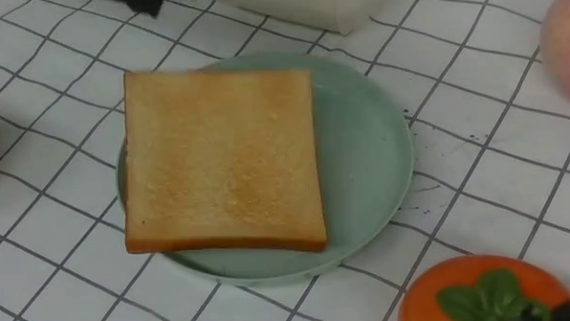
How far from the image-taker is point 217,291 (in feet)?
1.659

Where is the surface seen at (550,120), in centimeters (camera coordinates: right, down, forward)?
(16.6, -2.5, 56.6)

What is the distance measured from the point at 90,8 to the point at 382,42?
9.32 inches

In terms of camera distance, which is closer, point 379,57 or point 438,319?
point 438,319

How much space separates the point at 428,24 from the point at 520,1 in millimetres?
66

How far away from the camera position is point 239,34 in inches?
25.65

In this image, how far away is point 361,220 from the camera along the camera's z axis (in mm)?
521

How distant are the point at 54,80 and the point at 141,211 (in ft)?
0.603

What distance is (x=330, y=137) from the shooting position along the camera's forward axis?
57.0 cm

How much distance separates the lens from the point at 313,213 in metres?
0.499

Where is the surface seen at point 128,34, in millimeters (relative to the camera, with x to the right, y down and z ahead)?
(-121, -97, 663)

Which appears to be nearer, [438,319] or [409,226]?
[438,319]

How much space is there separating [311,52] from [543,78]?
0.517ft

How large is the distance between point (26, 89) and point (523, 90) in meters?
0.352

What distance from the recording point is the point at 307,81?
0.556 meters

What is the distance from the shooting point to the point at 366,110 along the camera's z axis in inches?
22.71

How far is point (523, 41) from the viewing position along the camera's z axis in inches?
24.14

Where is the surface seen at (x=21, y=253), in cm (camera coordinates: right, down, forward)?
(-16.7, 5.9, 53.7)

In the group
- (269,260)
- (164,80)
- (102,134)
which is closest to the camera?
(269,260)

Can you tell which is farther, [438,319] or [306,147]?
[306,147]

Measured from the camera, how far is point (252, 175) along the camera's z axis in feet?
1.675

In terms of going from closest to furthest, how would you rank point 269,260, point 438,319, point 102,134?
point 438,319 → point 269,260 → point 102,134

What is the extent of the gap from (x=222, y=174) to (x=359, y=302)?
109mm
